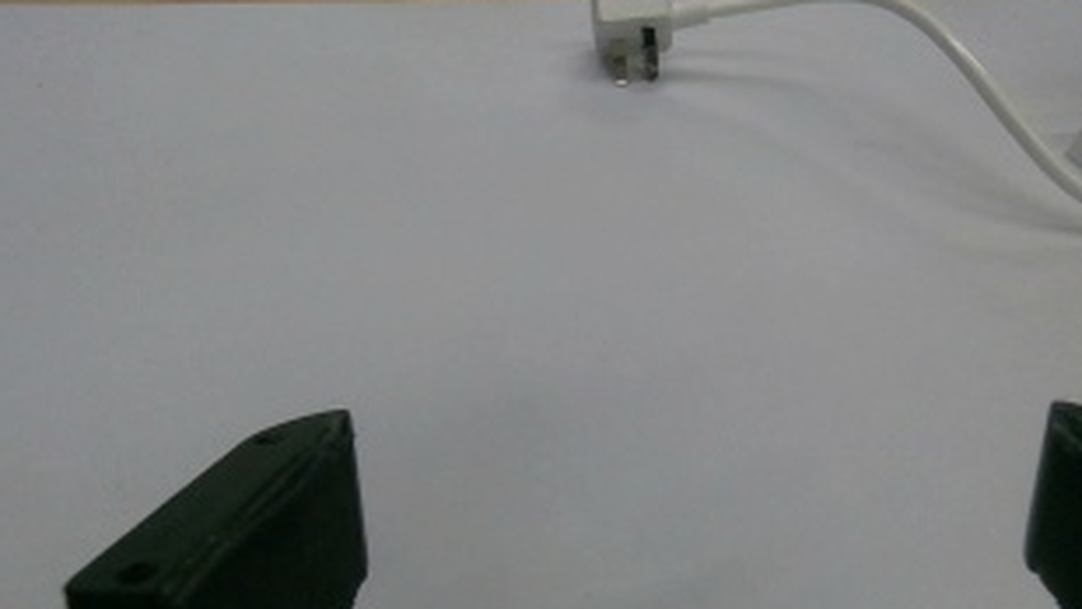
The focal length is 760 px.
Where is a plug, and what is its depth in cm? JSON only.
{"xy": [625, 8], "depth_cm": 33.1}
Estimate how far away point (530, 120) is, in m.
0.31
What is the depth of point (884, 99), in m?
0.37
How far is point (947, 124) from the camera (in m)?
0.36
